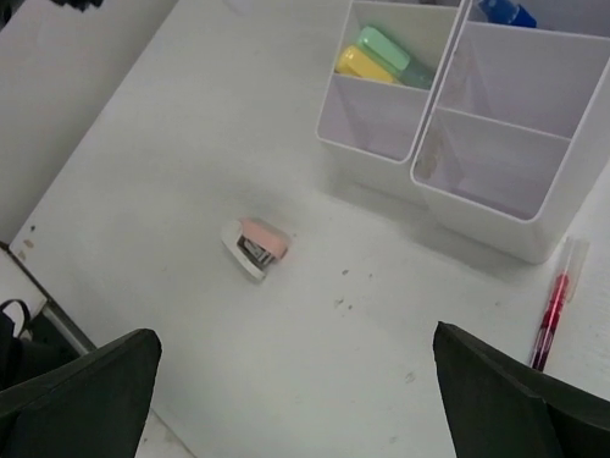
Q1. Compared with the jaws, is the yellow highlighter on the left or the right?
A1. Right, I think.

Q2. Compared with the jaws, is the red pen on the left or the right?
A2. Right, I think.

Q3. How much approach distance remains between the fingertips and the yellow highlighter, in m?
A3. About 0.281 m, forward only.

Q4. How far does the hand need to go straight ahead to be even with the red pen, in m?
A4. About 0.144 m.

